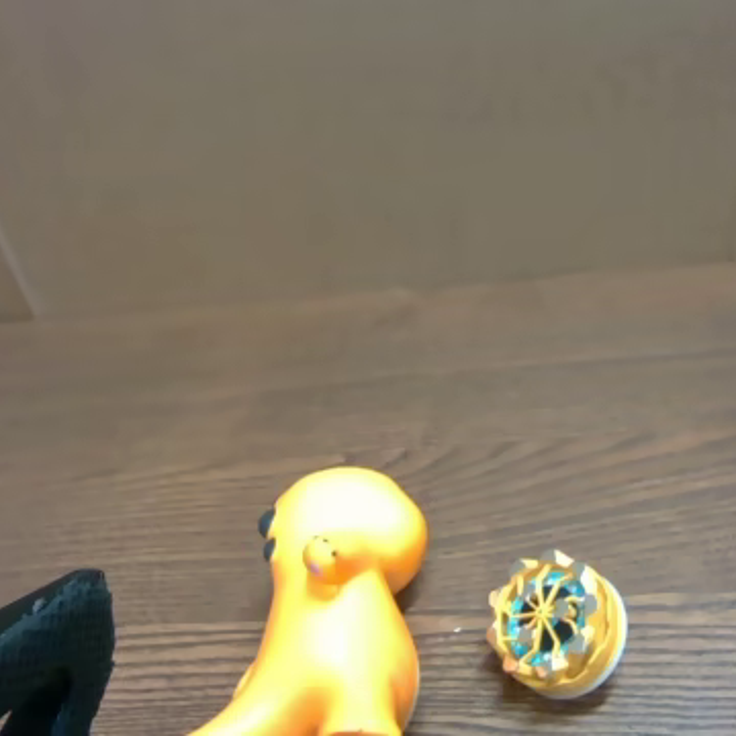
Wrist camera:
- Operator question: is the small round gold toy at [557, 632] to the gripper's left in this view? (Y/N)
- N
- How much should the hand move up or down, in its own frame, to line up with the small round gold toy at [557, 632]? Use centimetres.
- down 12.3 centimetres
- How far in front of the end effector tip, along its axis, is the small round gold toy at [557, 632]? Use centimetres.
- 10.7 centimetres
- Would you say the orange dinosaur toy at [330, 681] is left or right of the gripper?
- left
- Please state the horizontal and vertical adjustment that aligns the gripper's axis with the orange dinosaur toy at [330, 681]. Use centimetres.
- left 3.3 centimetres, down 10.3 centimetres
